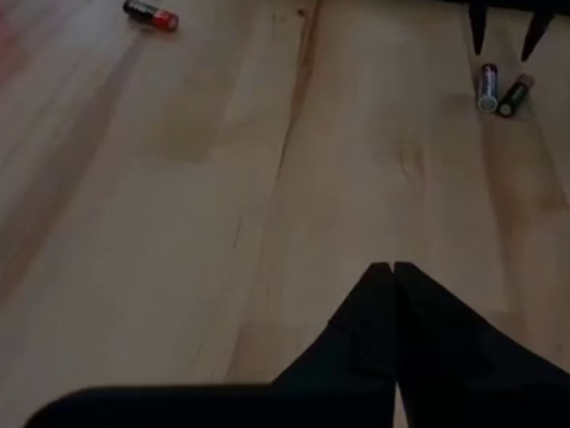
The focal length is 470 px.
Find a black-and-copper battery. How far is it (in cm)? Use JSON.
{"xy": [142, 13], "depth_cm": 38.9}
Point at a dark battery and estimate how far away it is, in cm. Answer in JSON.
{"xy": [517, 93], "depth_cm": 35.9}
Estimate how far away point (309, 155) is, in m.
0.308
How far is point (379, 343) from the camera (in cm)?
6.8
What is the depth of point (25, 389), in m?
0.196
